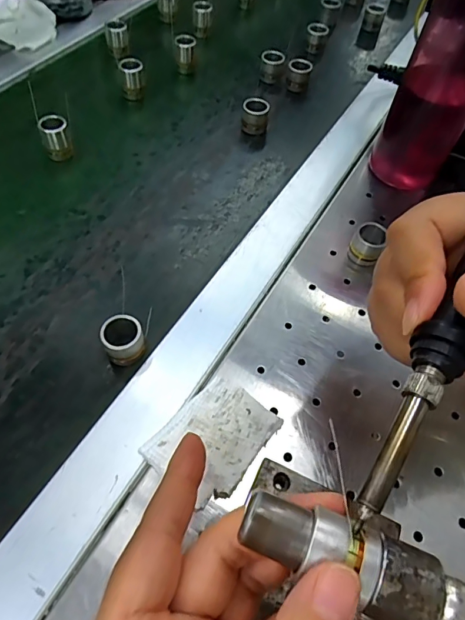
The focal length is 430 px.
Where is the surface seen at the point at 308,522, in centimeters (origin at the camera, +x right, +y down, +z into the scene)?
(2.6, 7.2, 14.6)

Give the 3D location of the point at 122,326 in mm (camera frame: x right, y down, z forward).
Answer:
(-67, 10, 265)

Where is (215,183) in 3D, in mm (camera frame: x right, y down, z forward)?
(-15, -109, 371)

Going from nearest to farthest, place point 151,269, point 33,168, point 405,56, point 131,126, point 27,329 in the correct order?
1. point 27,329
2. point 151,269
3. point 33,168
4. point 131,126
5. point 405,56

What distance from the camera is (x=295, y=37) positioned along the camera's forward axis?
1.682 ft

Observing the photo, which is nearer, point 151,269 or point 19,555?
point 19,555

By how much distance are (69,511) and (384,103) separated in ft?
1.467

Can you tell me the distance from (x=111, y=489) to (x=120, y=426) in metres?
0.034

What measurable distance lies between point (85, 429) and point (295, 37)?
1.633ft

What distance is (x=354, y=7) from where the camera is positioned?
0.617 m

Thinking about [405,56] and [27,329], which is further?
[405,56]

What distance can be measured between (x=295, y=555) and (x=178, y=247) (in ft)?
0.777

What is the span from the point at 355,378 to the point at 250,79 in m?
0.349

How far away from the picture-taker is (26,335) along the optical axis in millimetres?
283

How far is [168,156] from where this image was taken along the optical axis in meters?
0.391

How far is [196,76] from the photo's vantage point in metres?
0.476

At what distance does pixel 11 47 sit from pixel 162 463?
475mm

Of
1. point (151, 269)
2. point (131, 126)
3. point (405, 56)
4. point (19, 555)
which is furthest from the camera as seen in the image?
point (405, 56)

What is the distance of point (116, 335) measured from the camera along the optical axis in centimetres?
26.2

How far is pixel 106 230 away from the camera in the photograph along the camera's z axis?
0.334 meters

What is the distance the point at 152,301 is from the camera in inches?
11.89

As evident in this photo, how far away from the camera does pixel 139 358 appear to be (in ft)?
0.906

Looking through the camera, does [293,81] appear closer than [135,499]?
No
